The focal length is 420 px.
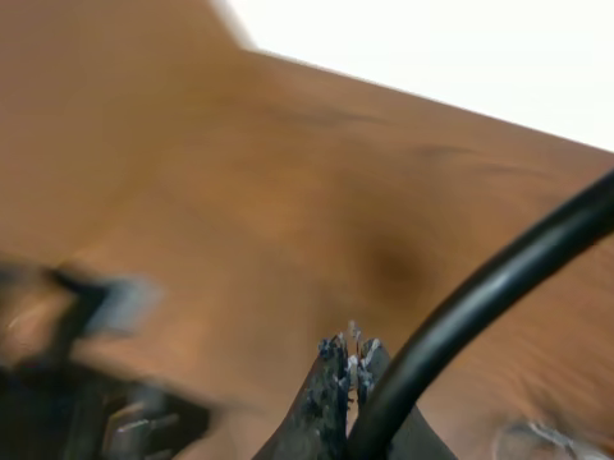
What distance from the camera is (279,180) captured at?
2.340 ft

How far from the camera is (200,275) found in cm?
69.7

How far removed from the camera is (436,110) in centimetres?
64.1

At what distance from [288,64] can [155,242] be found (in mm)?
429

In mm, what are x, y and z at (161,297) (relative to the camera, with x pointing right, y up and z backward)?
(-238, -111, -711)

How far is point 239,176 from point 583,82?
0.54 meters

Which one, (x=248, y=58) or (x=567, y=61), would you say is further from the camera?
(x=248, y=58)

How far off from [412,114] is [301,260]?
0.965 feet

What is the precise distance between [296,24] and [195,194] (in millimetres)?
347

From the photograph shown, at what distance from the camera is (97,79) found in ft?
2.62

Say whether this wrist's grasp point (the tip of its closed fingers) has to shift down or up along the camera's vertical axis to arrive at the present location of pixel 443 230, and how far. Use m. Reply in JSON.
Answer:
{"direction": "up", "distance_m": 0.034}

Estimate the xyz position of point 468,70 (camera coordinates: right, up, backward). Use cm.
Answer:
(21.8, 21.5, -53.9)

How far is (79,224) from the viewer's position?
88.3 cm

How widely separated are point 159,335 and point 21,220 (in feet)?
1.20

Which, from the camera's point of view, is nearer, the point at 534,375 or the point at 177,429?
the point at 177,429

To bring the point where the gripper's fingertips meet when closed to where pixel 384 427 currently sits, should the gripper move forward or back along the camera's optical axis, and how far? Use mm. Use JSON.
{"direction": "back", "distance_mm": 37}

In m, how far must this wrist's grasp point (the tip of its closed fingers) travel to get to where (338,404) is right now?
0.03

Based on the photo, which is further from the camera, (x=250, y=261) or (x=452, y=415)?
(x=250, y=261)

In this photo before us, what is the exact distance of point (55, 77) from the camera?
2.459 feet

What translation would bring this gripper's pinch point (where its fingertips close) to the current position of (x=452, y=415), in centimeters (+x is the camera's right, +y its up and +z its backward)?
(15.7, -17.8, -36.4)

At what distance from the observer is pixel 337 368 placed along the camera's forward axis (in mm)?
78

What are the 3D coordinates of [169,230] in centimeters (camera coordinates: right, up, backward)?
(-24.5, -0.1, -77.0)

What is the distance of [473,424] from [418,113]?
0.46m

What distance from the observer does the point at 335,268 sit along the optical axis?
59.9cm

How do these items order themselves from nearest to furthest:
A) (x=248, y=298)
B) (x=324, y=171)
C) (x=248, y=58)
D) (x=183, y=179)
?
(x=248, y=298) → (x=324, y=171) → (x=183, y=179) → (x=248, y=58)

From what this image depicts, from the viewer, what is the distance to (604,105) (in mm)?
453

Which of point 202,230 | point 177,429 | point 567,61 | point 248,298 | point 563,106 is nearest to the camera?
point 177,429
